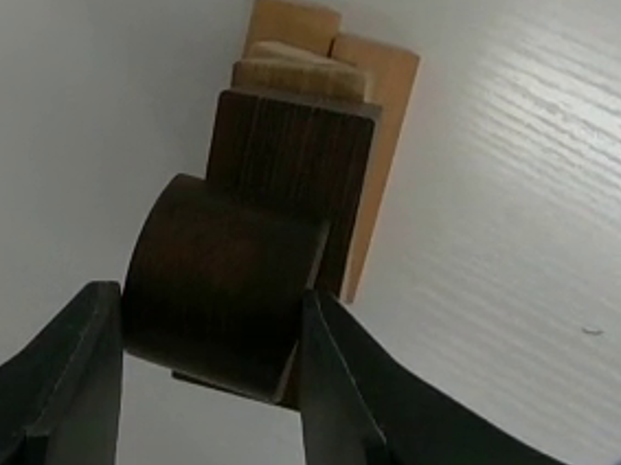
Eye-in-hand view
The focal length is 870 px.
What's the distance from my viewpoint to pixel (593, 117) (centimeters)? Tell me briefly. Roughly 25.3 centimeters from the viewpoint.
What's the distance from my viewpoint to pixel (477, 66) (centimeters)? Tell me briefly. Roughly 25.4 centimeters from the viewpoint.
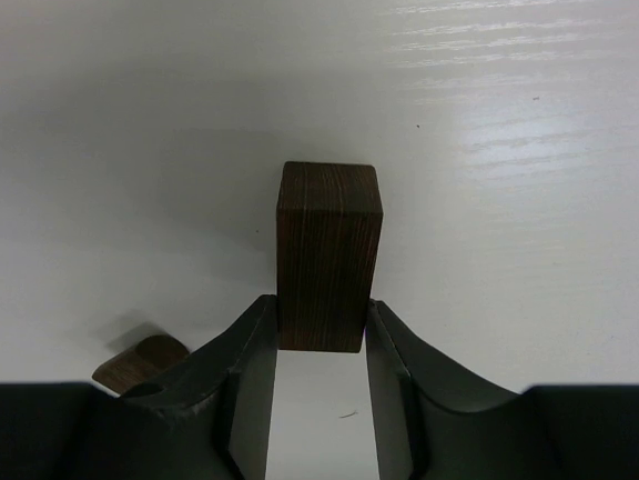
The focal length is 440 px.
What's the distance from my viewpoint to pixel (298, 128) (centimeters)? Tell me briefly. Roughly 13.5 centimeters from the viewpoint.
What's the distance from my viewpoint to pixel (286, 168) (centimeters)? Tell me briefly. Roughly 13.7 centimeters from the viewpoint.
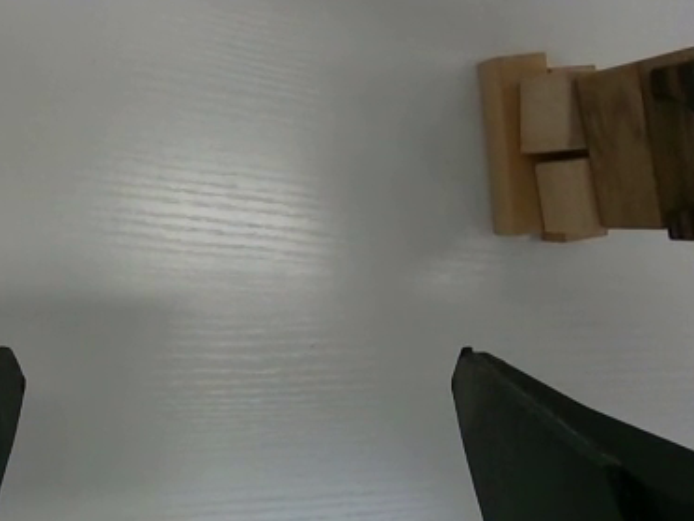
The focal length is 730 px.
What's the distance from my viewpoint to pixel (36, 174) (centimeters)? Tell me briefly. Roughly 24.7 centimeters from the viewpoint.
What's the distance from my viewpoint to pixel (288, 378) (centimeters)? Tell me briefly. Roughly 29.0 centimeters from the viewpoint.
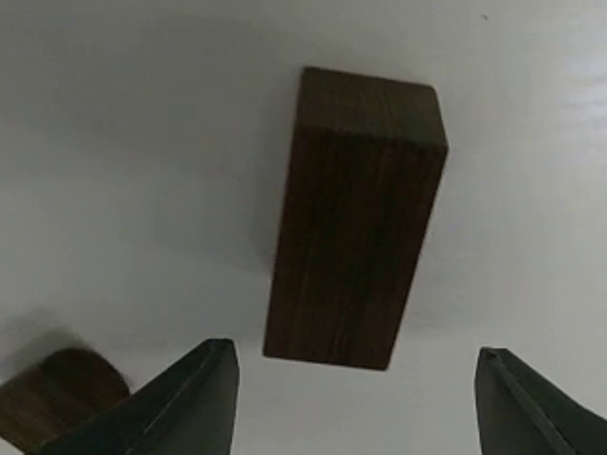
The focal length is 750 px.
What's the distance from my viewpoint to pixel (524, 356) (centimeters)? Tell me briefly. Roughly 20.6 centimeters from the viewpoint.
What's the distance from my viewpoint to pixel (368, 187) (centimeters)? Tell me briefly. Roughly 14.4 centimeters from the viewpoint.
